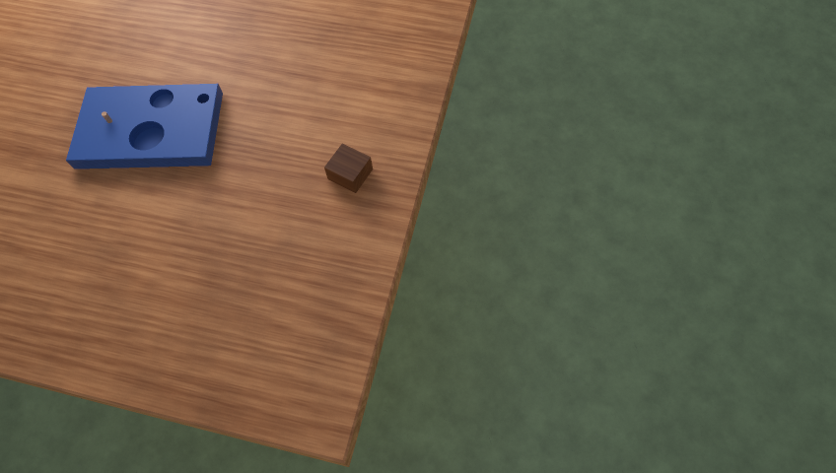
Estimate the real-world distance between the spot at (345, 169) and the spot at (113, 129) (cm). 24.4
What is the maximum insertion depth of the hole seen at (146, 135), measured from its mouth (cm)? 1.2
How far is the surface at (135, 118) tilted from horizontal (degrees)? 1
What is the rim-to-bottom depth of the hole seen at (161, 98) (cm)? 0.8
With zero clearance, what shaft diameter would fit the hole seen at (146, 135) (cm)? 3.5
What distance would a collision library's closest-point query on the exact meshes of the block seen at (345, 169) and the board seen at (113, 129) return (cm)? 12.0
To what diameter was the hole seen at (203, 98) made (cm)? 1.2
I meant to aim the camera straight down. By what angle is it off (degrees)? 26
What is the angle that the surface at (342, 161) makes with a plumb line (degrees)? 90
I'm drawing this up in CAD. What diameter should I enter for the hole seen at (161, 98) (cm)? 2.5
